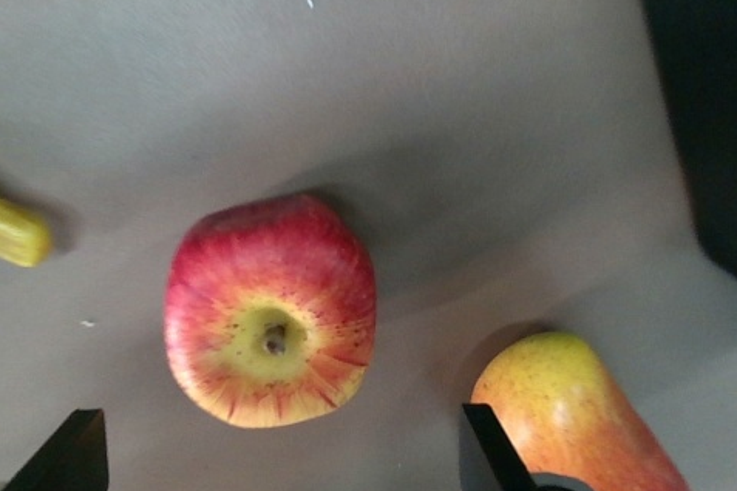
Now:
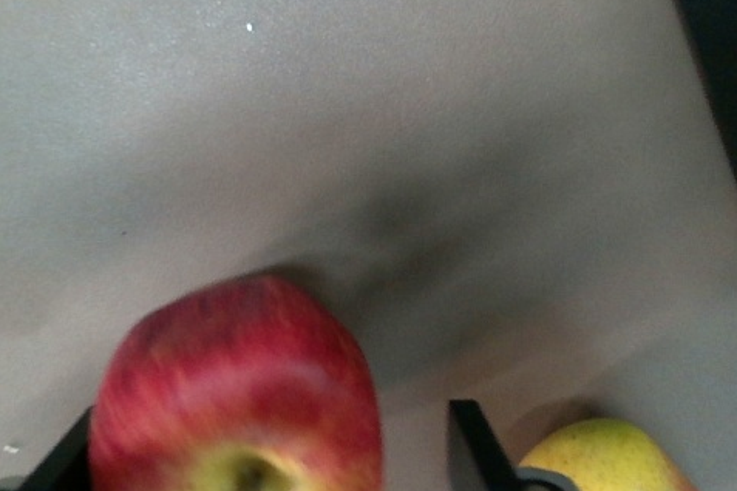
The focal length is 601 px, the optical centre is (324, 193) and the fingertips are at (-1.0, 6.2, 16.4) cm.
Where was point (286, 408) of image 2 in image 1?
[308, 276]
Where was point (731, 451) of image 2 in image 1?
[656, 370]
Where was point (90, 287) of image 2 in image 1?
[163, 199]
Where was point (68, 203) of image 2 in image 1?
[153, 129]
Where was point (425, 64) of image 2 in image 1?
[444, 44]
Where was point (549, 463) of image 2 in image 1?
[511, 360]
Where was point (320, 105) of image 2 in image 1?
[359, 69]
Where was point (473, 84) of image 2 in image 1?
[480, 63]
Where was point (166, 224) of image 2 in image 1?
[228, 152]
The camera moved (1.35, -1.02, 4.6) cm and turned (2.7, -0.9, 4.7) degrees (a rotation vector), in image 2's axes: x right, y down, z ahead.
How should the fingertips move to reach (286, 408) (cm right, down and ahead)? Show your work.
In image 1: (308, 276)
Lens distortion: small
Without the rotation = (308, 276) rotated by (-2.7, 0.9, -4.7) degrees = (325, 306)
Disparity in y = 306 - 408 = -102 px
Pixels from centre = 306 - 193 = 113 px
Depth = (focal length * move down - pixels from centre * move ahead) / disparity = (601 * (-1.02) - 113 * 4.6) / (-102) = (-613.02 - 519.8) / (-102) = -1132.82 / (-102) = 11.1 cm
Right of the camera = (x - centre x) * depth / focal length = (286 - 324) * 11.1 / 601 = -0.7 cm
Down from the camera = (y - centre y) * depth / focal length = (408 - 193) * 11.1 / 601 = 4.0 cm
Offset = (right, down, depth) - fingertips = (-0.7, 4.0, 11.1) - (-1.0, 6.2, 16.4) = (0.3, -2.2, -5.3) cm
Would the fingertips close on that exact spot? no
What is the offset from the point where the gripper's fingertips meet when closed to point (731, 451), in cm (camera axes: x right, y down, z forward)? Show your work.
In image 1: (656, 370)
Lens distortion: small
Without the rotation = (656, 370) rotated by (-2.7, 0.9, -4.7) degrees = (688, 374)
Disparity in y = 374 - 451 = -77 px
Pixels from centre = 374 - 193 = 181 px
Depth = (focal length * move down - pixels from centre * move ahead) / disparity = (601 * (-1.02) - 181 * 4.6) / (-77) = (-613.02 - 832.6) / (-77) = -1445.62 / (-77) = 18.8 cm
Right of the camera ~ 12.9 cm
Down from the camera ~ 8.2 cm
Offset = (right, down, depth) - fingertips = (12.9, 8.2, 18.8) - (-1.0, 6.2, 16.4) = (13.9, 2.0, 2.4) cm
Would the fingertips close on that exact spot? no
